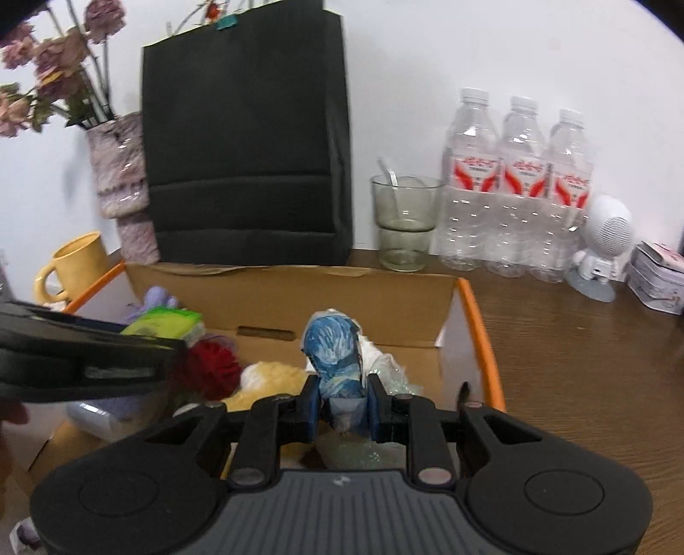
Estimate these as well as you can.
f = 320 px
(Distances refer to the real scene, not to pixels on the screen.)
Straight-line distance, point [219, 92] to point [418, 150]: 24.8 centimetres.
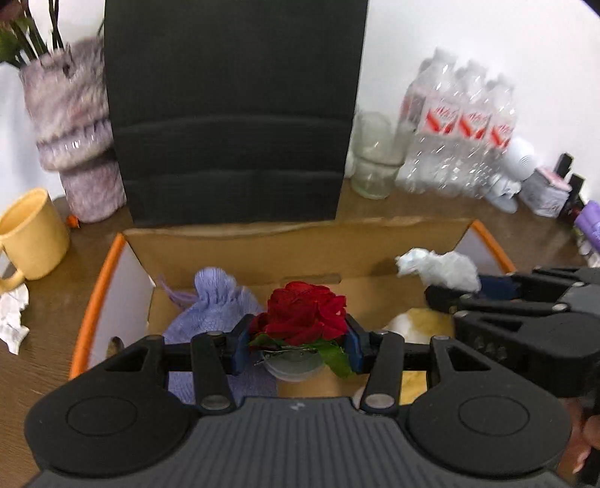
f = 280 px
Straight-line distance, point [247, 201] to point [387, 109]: 24.5 centimetres.
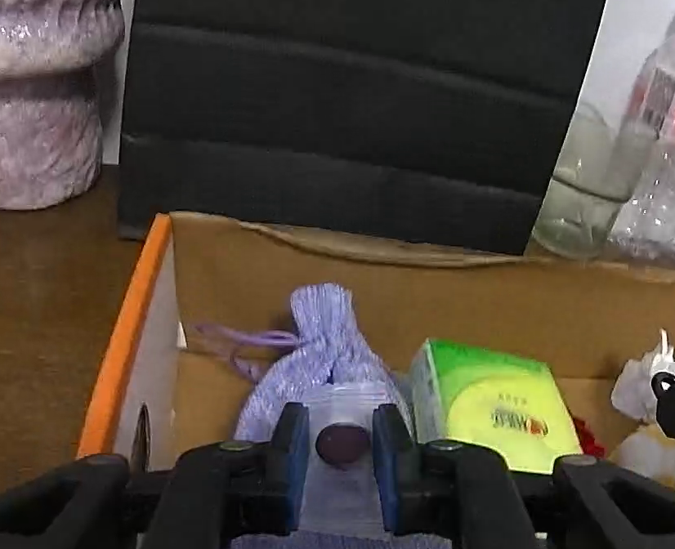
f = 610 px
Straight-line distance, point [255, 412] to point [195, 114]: 19.2 centimetres.
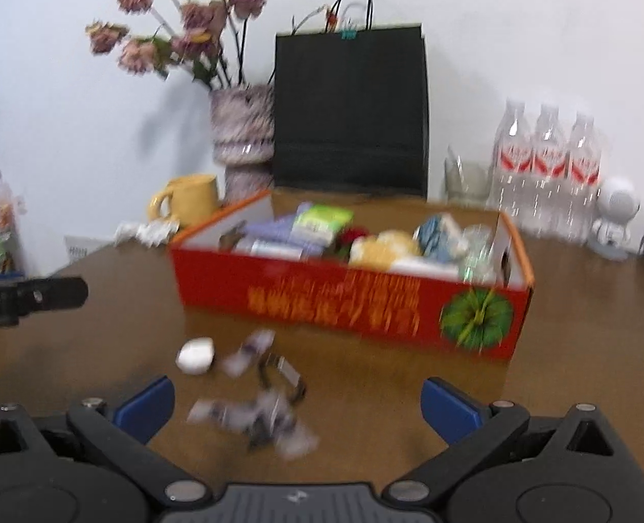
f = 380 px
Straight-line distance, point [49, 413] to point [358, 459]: 23.5 centimetres.
